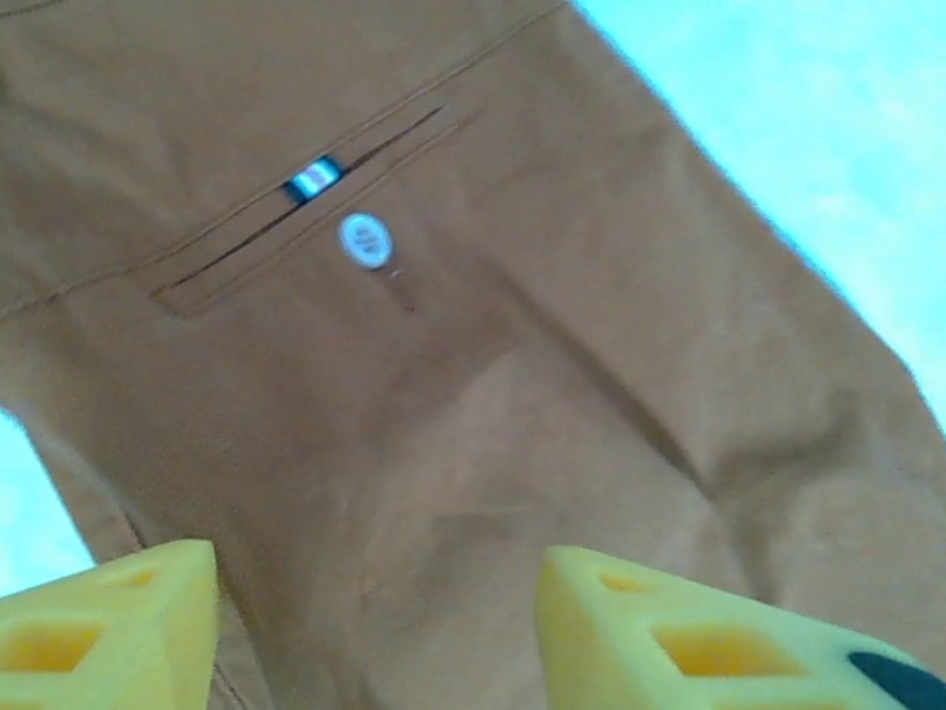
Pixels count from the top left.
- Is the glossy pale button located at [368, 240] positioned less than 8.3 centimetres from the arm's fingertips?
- no
